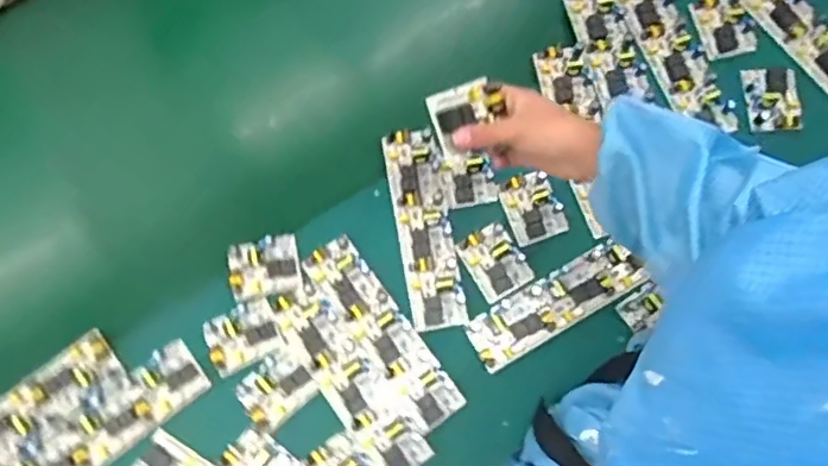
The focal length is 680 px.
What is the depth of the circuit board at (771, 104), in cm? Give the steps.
Edge pixels: (772, 67), (772, 133)
Actual size ≈ 8.0 cm
Size in pixels = 133 − 67 = 66 px
Depth = focal length × actual size ÷ size in pixels = 680 × 8.0 ÷ 66 = 82.4 cm
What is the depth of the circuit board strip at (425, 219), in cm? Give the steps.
Edge pixels: (406, 130), (442, 331)
Actual size ≈ 23.9 cm
Size in pixels = √((442 − 406)² + (331 − 130)²) = 204 px
Depth = focal length × actual size ÷ size in pixels = 680 × 23.9 ÷ 204 = 79.7 cm
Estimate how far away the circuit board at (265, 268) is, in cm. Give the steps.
Edge pixels: (228, 277), (301, 264)
Actual size ≈ 8.6 cm
Size in pixels = √((301 − 228)² + (277 − 264)²) = 74 px
Depth = focal length × actual size ÷ size in pixels = 680 × 8.6 ÷ 74 = 79.0 cm
